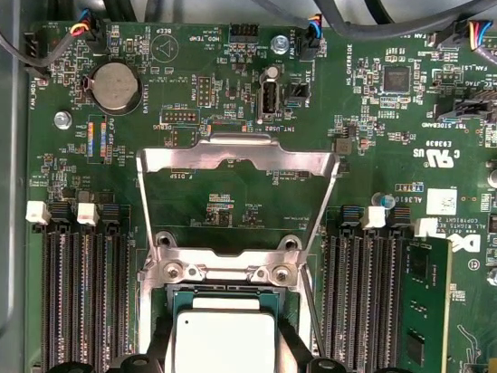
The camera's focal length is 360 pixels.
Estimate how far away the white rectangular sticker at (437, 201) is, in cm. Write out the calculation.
Actual size: about 1.4 cm
Edge pixels: (426, 201), (456, 201)
Size in the image = 456 - 426 = 30 px
Depth = focal length * actual size / size in the image = 360 * 1.4 / 30 = 16.8 cm
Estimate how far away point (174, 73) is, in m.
0.16
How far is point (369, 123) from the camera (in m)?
0.16
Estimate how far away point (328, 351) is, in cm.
16.2
